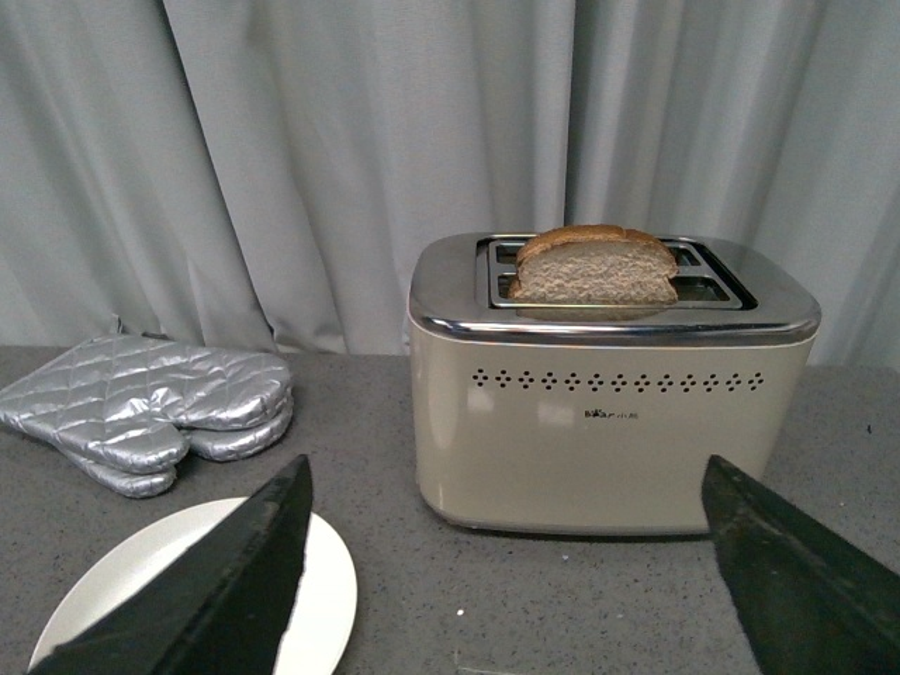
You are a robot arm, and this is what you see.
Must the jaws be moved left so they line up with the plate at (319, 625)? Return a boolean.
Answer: true
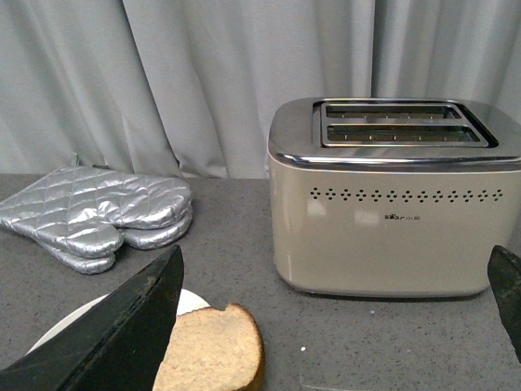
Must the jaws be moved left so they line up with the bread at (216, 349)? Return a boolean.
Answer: true
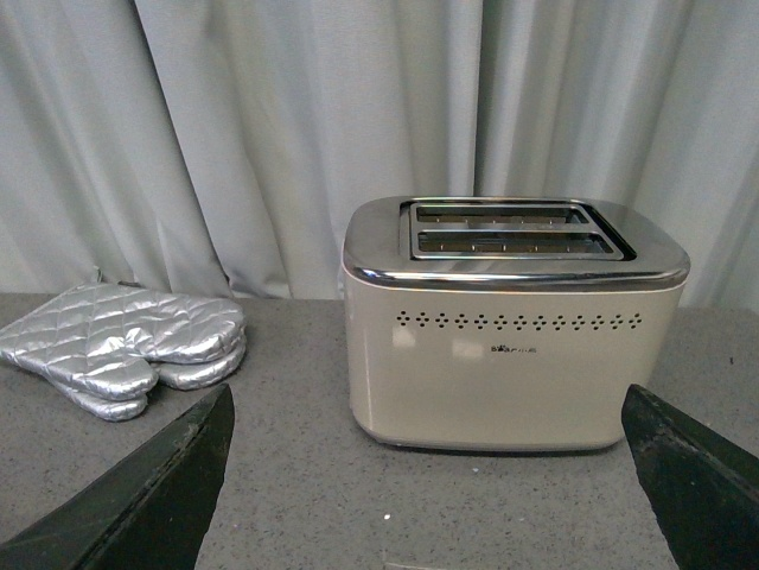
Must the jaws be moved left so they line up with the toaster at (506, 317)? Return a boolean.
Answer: false
